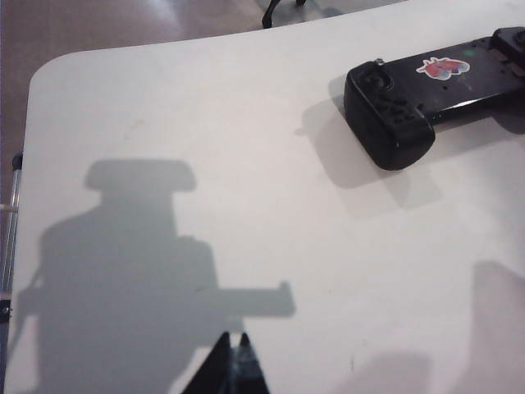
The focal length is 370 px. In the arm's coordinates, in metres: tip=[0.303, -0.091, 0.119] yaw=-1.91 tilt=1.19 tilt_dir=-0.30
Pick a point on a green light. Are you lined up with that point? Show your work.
Green light: pixel (467, 53)
Spot straight below the gripper: below the picture
Error right in the picture: about 0.190 m
Error up in the picture: about 0.318 m
Picture right, in the arm's axes = (cos(yaw), sin(yaw)) = (cos(-1.91), sin(-1.91)) = (-0.333, -0.943)
Picture up, in the arm's axes = (-sin(yaw), cos(yaw)) = (0.943, -0.333)
Move = error right * picture right + error up * picture up = 0.190 * (-0.333, -0.943) + 0.318 * (0.943, -0.333) = (0.237, -0.285) m
New position = tip + move = (0.303, -0.091) + (0.237, -0.285) = (0.540, -0.376) m
Length of the move = sqrt(0.237^2 + (-0.285)^2) = 0.371 m
Lined up (within 0.02 m)? 0.371 >= 0.02, so no
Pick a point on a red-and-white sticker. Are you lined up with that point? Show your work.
Red-and-white sticker: pixel (442, 66)
Spot straight below the gripper: below the picture
Error right in the picture: about 0.160 m
Error up in the picture: about 0.298 m
Picture right, in the arm's axes = (cos(yaw), sin(yaw)) = (cos(-1.91), sin(-1.91)) = (-0.333, -0.943)
Picture up, in the arm's axes = (-sin(yaw), cos(yaw)) = (0.943, -0.333)
Move = error right * picture right + error up * picture up = 0.160 * (-0.333, -0.943) + 0.298 * (0.943, -0.333) = (0.228, -0.250) m
New position = tip + move = (0.303, -0.091) + (0.228, -0.250) = (0.531, -0.341) m
Length of the move = sqrt(0.228^2 + (-0.250)^2) = 0.338 m
Lined up (within 0.02 m)? 0.338 >= 0.02, so no
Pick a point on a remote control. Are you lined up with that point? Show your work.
Remote control: pixel (426, 93)
Spot straight below the gripper: below the picture
Error right in the picture: about 0.137 m
Error up in the picture: about 0.258 m
Picture right, in the arm's axes = (cos(yaw), sin(yaw)) = (cos(-1.91), sin(-1.91)) = (-0.333, -0.943)
Picture up, in the arm's axes = (-sin(yaw), cos(yaw)) = (0.943, -0.333)
Move = error right * picture right + error up * picture up = 0.137 * (-0.333, -0.943) + 0.258 * (0.943, -0.333) = (0.198, -0.215) m
New position = tip + move = (0.303, -0.091) + (0.198, -0.215) = (0.501, -0.306) m
Length of the move = sqrt(0.198^2 + (-0.215)^2) = 0.292 m
Lined up (within 0.02 m)? 0.292 >= 0.02, so no
